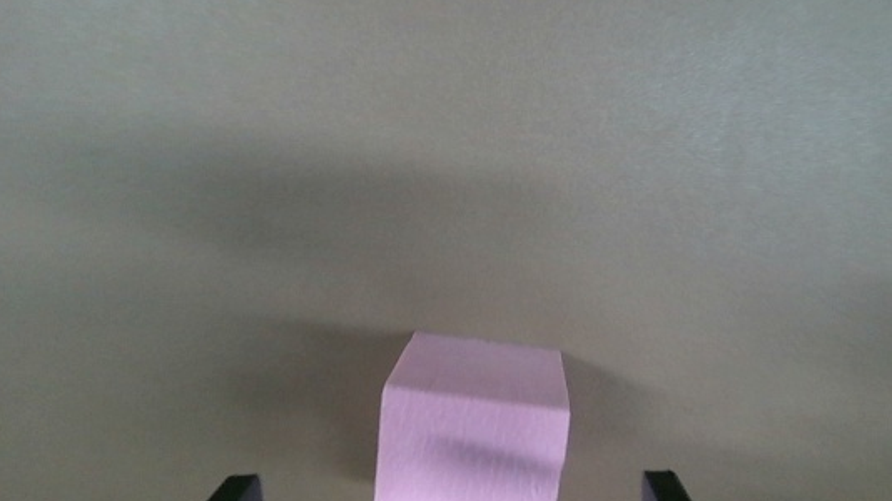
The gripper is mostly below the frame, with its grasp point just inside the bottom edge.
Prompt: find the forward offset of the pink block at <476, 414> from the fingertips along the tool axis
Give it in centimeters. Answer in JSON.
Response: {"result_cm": 3.1}

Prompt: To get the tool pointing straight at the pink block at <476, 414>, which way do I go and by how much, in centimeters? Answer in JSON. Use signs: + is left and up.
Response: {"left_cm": -0.5, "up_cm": 0.6}

